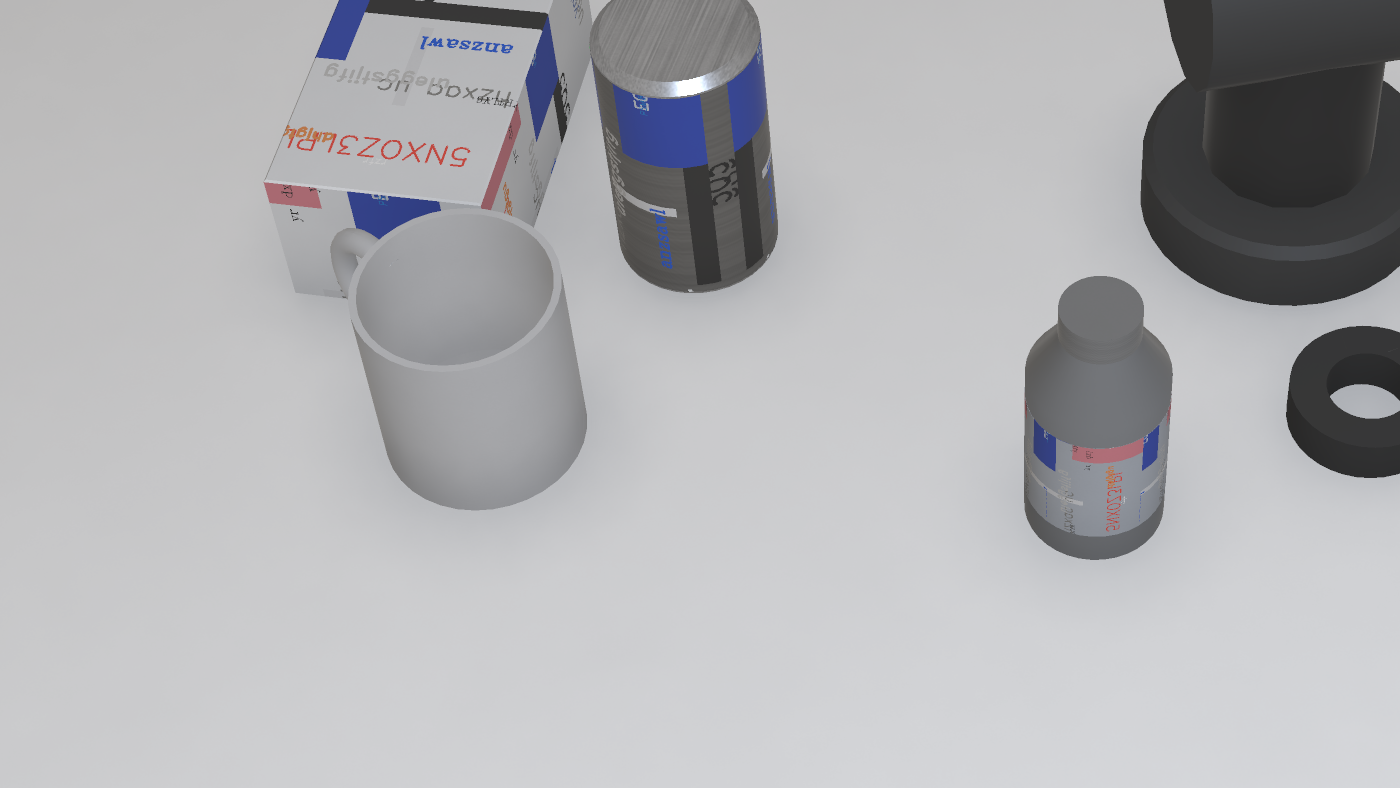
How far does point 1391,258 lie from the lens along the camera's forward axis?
1176mm

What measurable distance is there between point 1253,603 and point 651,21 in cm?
31.7

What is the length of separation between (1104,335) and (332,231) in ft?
1.093

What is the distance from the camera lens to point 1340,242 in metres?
1.157

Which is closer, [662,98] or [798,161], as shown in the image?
[662,98]

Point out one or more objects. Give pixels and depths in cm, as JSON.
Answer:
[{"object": "mug", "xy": [462, 316], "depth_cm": 118.1}]

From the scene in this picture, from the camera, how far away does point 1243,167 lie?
1.162 m

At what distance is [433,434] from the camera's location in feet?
3.669

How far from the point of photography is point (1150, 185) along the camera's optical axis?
118.9 centimetres

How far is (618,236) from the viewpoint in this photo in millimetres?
1236

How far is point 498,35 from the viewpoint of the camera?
1218 millimetres

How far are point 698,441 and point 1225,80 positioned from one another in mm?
247

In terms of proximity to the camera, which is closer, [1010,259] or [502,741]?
[502,741]

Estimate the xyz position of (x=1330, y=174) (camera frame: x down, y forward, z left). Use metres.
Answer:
(-0.086, 1.158, -0.246)

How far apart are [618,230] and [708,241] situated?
0.048 m

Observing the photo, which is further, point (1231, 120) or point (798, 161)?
point (798, 161)

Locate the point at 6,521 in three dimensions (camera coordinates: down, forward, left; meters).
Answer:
(0.050, 1.168, 0.273)

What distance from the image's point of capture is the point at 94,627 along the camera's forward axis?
3.716ft
